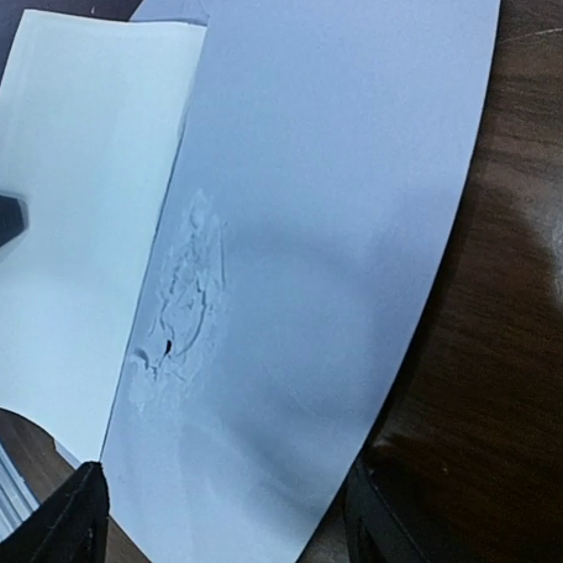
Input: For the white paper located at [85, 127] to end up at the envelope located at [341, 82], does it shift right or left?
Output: Right.
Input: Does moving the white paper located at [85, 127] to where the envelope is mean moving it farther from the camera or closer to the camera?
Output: Closer.
